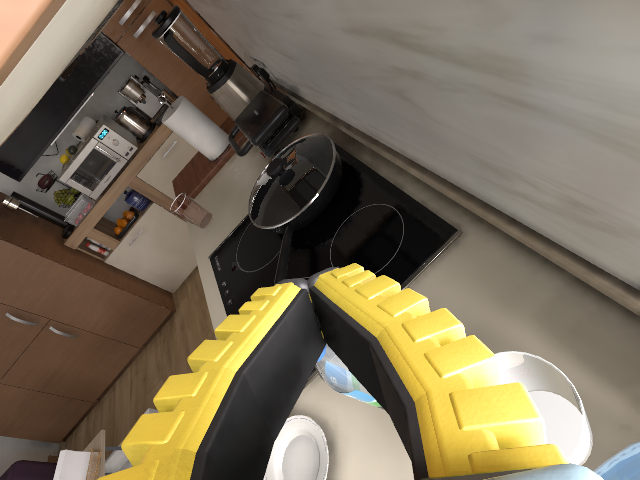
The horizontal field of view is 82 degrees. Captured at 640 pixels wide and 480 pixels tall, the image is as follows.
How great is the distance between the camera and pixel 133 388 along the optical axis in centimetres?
281.2

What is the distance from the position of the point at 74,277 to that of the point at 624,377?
113.11 inches

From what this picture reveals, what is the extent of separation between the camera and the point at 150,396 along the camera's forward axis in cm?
261.6

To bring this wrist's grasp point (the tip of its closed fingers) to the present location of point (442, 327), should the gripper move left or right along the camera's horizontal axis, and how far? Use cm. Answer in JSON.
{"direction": "right", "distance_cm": 2.9}

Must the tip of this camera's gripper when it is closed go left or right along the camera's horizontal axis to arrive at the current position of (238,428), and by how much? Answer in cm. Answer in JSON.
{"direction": "left", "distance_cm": 1.8}

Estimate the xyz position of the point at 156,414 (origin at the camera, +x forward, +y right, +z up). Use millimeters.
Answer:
(85, -38, -40)

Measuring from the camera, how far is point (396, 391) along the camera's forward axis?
75mm

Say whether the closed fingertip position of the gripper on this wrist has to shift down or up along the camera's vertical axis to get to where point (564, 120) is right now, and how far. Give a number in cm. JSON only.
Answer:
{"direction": "up", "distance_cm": 11.6}

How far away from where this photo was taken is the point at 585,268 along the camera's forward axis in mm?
457

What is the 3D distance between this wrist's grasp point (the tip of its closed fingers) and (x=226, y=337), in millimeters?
38

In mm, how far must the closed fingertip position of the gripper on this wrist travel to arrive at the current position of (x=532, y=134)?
290

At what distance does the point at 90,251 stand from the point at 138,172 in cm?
71.5

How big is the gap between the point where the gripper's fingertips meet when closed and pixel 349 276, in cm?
2.3

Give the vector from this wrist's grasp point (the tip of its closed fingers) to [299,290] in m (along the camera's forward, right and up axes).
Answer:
(-0.010, -0.006, 0.009)

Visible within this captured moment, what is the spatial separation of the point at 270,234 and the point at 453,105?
682mm

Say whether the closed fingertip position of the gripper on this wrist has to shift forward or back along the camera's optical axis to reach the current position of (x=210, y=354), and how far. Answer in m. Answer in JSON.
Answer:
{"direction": "back", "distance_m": 0.036}

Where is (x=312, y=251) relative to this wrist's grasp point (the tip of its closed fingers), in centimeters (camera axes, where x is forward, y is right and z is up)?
(72.3, -1.7, -0.1)

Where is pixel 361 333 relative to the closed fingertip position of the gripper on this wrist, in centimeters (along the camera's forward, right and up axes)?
(-4.2, 1.2, 0.2)

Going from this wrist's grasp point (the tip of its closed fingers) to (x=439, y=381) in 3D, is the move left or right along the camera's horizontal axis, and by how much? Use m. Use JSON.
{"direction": "right", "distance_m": 0.024}

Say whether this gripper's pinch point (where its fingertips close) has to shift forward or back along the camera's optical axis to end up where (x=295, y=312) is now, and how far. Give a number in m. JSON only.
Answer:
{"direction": "back", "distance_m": 0.018}
